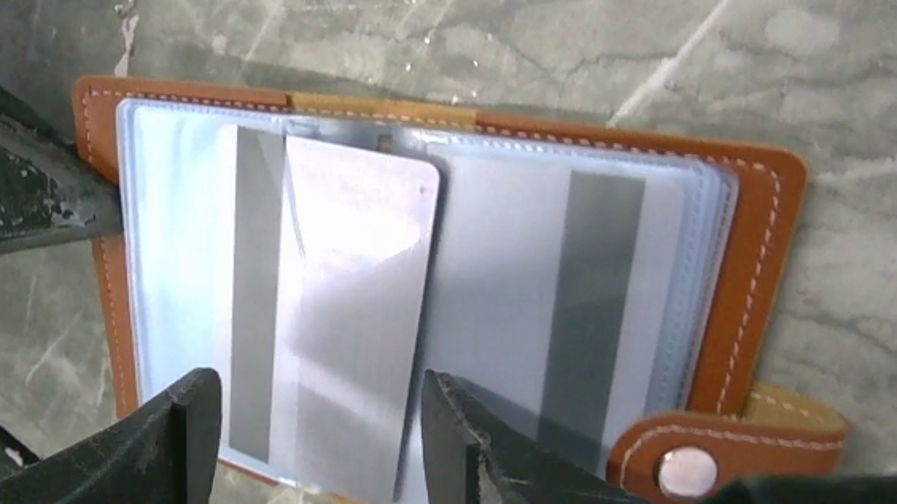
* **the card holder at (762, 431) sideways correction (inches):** right: 3.1
